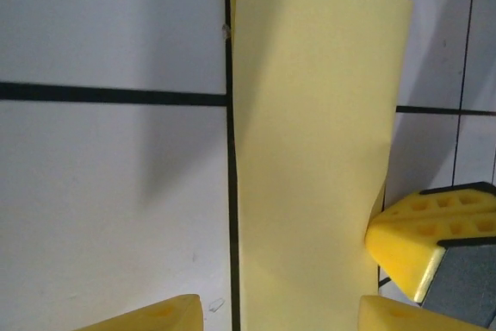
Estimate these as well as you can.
1. Across and up/down, how far is the yellow sheet at (320, 42) from where the TCP is pointing? Round it.
Right by 0.02 meters, up by 0.06 meters.
2. Determine if the end effector, advanced 0.052 meters along its pointing direction, would still be short of the yellow sheet at (320, 42). Reply YES or NO.
YES.
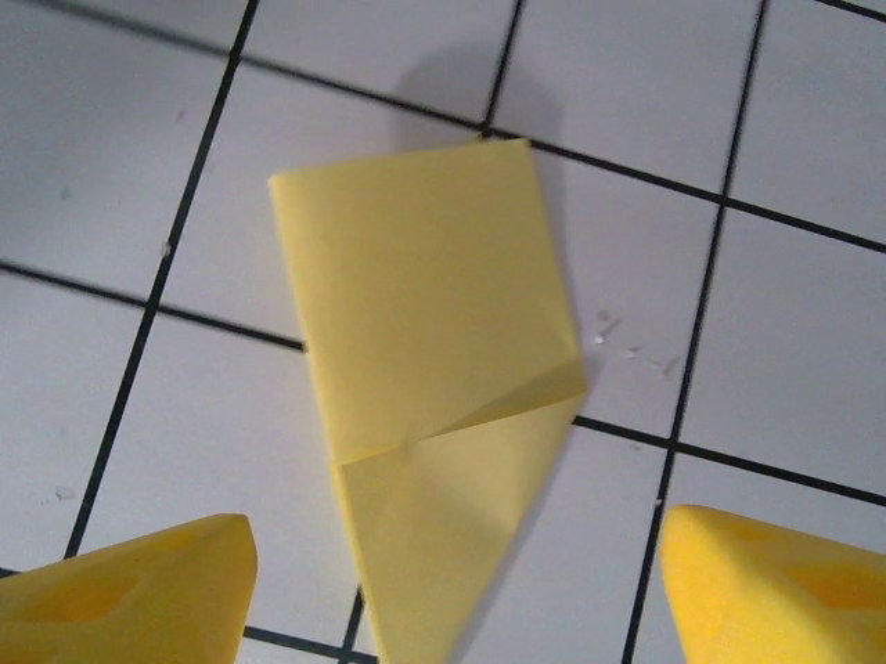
3. Determine if the end effector, advanced 0.07 meters along its pointing direction, would still be short of the yellow paper at (447, 370). Reply YES or NO.
YES.
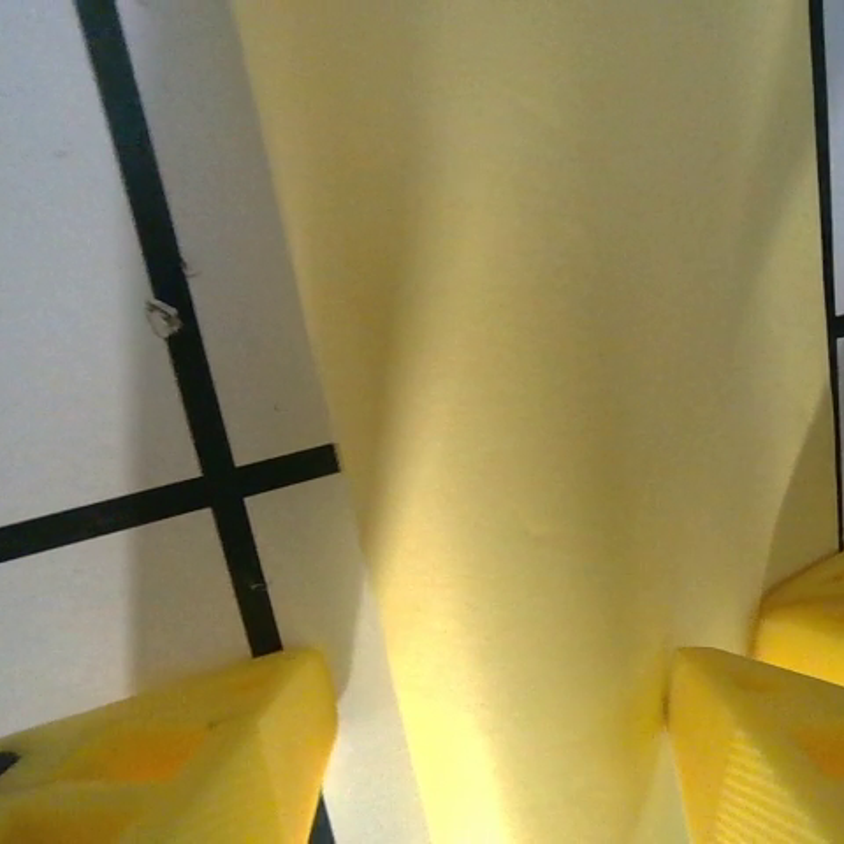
4. Determine if the end effector, advanced 0.06 meters along its pointing direction, would still be short of the yellow sheet at (549, 201). Reply YES or NO.
NO.
